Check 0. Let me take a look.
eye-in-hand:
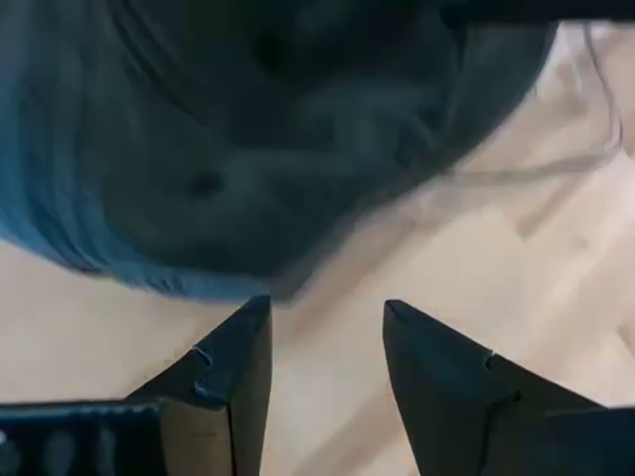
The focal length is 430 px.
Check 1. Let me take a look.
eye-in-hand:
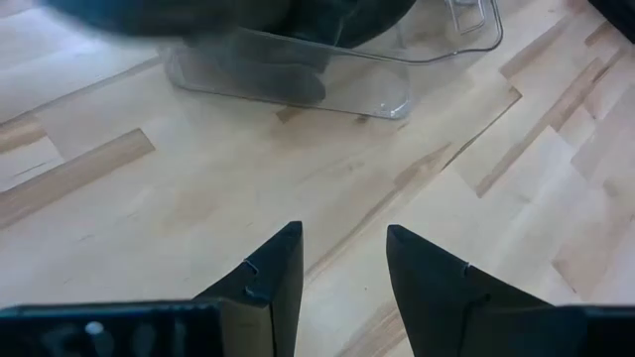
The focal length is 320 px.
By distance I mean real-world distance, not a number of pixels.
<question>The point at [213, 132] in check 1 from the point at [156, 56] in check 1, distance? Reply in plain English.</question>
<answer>The distance separating the point at [213, 132] in check 1 and the point at [156, 56] in check 1 is roughly 8.4 centimetres.</answer>
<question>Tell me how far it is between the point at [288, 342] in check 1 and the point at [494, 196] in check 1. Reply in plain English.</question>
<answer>The distance separating the point at [288, 342] in check 1 and the point at [494, 196] in check 1 is roughly 28.8 centimetres.</answer>
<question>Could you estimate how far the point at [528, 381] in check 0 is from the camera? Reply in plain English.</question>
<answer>Looking through the camera, the point at [528, 381] in check 0 is about 6.8 centimetres away.</answer>
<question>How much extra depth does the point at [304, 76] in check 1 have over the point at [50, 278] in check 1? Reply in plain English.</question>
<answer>The depth offset of the point at [304, 76] in check 1 relative to the point at [50, 278] in check 1 is 10.5 centimetres.</answer>
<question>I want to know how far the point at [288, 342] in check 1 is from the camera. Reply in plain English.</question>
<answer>From the look of it, the point at [288, 342] in check 1 is 8.2 centimetres from the camera.</answer>
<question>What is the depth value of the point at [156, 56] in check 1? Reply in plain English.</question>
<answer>The point at [156, 56] in check 1 lies at roughly 26.5 centimetres from the camera.</answer>
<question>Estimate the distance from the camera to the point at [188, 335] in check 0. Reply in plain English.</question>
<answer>The point at [188, 335] in check 0 lies at roughly 21.5 centimetres from the camera.</answer>
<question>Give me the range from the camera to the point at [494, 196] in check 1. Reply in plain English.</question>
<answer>Seen from the camera, the point at [494, 196] in check 1 lies at a depth of 30.8 centimetres.</answer>
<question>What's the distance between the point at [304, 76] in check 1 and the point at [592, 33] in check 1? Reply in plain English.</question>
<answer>Measured in 3D, the distance from the point at [304, 76] in check 1 to the point at [592, 33] in check 1 is 45.9 centimetres.</answer>
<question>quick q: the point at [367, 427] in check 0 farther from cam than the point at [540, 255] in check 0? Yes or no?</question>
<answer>no</answer>
